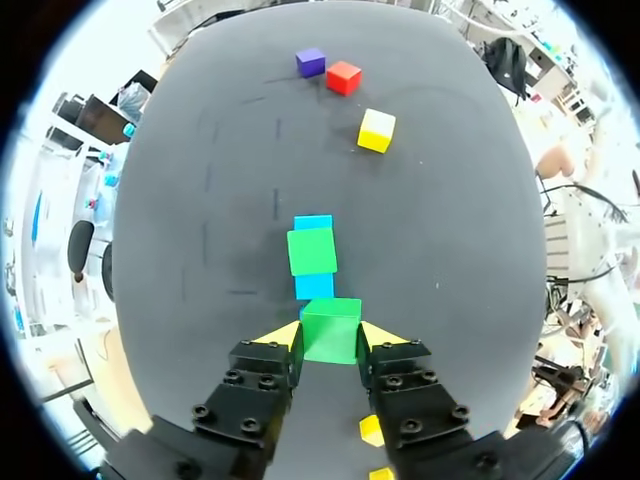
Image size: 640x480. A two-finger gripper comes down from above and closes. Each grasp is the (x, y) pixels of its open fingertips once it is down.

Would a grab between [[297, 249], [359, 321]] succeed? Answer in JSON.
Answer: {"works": false, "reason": "finger_hits_object"}

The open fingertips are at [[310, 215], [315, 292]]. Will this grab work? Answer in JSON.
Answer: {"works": true}

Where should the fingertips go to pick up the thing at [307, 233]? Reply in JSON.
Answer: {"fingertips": [[283, 255], [348, 251]]}

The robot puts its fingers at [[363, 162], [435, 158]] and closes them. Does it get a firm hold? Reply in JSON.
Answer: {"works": false, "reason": "slips"}

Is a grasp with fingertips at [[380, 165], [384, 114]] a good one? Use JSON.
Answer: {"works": true}

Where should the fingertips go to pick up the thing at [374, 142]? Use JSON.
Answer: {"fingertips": [[350, 128], [398, 143]]}

